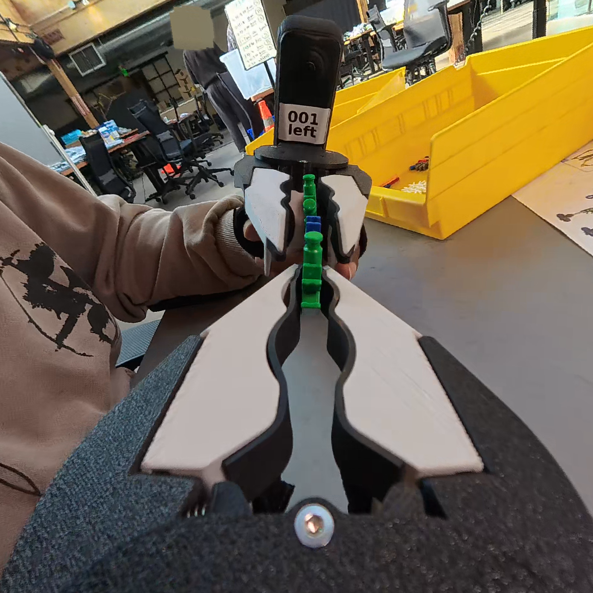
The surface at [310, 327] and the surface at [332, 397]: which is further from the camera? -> The surface at [310, 327].
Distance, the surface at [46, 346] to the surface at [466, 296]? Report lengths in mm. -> ~334 mm.
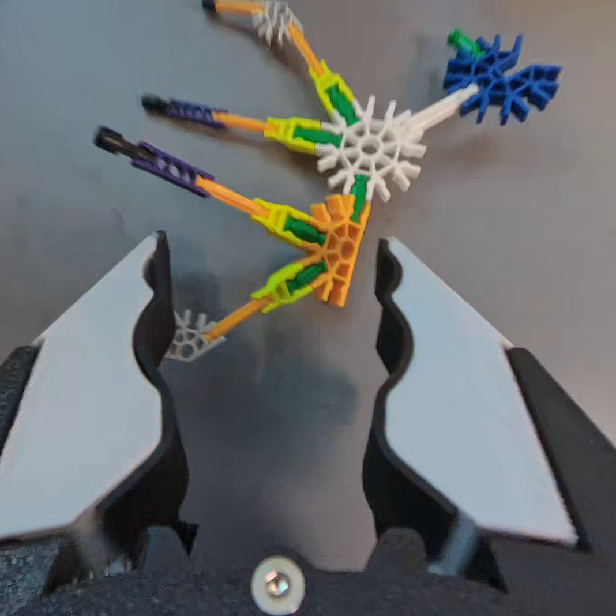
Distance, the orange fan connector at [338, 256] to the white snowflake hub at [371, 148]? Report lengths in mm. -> ~45 mm.
